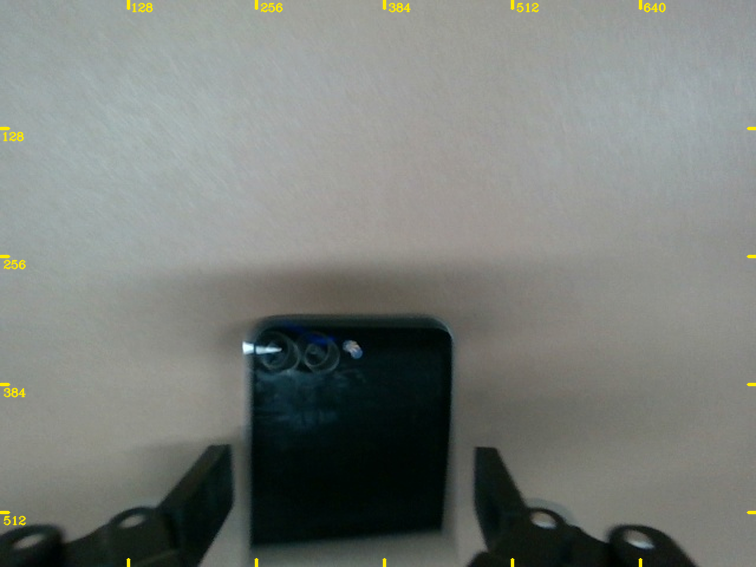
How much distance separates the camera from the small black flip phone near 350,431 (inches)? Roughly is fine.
6 inches
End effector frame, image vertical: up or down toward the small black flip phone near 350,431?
up
